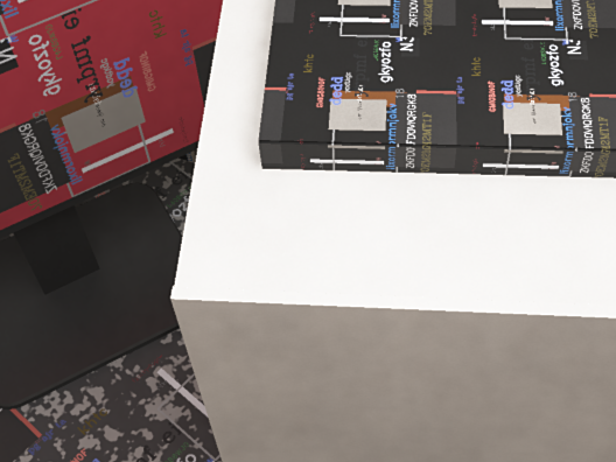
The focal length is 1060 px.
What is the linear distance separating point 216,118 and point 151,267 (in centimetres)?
54.9

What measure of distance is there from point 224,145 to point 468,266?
117 millimetres

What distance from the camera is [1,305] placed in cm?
98.0

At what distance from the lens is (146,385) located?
36.93 inches

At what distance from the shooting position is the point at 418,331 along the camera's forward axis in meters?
0.419

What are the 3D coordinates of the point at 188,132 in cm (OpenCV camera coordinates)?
(-10.1, -8.3, 89.7)

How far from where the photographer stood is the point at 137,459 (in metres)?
0.901

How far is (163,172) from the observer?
106.7cm

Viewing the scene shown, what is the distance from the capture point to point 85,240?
95.4 centimetres

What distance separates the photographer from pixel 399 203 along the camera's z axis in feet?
1.418

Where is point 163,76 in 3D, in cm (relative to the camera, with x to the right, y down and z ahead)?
(-11.2, -12.1, 83.2)

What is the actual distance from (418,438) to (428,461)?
0.030 metres

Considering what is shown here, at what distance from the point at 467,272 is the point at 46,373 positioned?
611 millimetres

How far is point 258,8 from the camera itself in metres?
0.497

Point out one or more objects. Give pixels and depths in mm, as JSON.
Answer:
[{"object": "monitor", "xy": [15, 140], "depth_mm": 804}, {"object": "book", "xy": [485, 65], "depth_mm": 447}]
